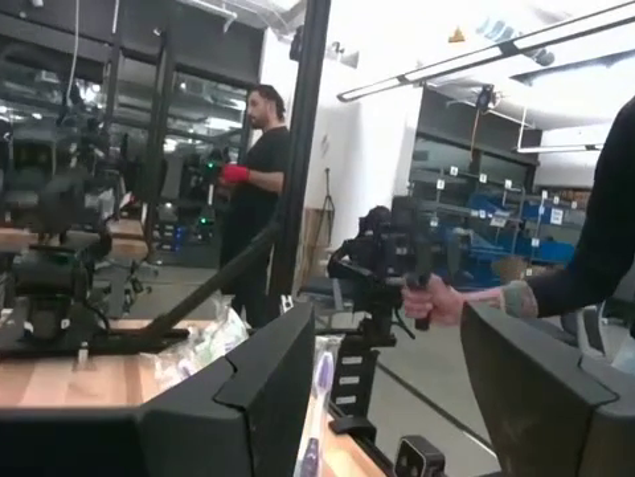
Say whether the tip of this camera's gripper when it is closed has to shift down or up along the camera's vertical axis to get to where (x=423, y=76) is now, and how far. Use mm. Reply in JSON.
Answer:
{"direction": "up", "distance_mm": 1422}

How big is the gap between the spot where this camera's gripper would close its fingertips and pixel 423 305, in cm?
62.2

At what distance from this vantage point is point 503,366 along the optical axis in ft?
0.263

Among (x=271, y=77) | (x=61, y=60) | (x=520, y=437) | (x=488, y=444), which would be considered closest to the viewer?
(x=520, y=437)

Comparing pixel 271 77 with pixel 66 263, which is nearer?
pixel 66 263

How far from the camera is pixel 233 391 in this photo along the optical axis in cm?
6.3

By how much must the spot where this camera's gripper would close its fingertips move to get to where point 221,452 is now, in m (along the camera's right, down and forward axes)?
(-0.031, 0.004, -0.059)

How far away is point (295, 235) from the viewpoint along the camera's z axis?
0.800 meters

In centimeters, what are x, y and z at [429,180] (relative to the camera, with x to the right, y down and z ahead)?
(145.6, -74.7, 546.1)

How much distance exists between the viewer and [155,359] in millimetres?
704

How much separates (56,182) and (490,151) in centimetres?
578.8

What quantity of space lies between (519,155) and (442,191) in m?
1.208

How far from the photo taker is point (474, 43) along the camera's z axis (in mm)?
2936

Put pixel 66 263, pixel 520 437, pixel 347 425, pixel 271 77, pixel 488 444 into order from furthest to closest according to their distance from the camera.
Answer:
1. pixel 271 77
2. pixel 488 444
3. pixel 66 263
4. pixel 347 425
5. pixel 520 437

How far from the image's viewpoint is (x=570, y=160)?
17.530ft

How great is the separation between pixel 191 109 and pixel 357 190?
2.097 meters

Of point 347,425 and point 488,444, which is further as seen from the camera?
point 488,444

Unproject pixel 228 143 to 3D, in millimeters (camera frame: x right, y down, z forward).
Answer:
(-1017, -1093, 5065)

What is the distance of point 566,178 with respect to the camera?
538.3 cm

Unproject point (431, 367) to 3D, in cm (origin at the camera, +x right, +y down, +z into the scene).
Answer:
(91.3, 102.5, 332.6)

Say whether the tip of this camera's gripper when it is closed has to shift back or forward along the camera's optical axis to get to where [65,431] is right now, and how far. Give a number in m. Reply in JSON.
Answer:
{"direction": "back", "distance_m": 0.072}

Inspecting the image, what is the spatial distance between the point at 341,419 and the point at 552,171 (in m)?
5.886

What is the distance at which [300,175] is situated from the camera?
789 mm

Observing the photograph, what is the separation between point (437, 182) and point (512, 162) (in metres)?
1.124

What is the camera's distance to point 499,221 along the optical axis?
5.543 metres

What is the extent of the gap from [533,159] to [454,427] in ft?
14.305

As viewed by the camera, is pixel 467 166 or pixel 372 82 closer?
pixel 372 82
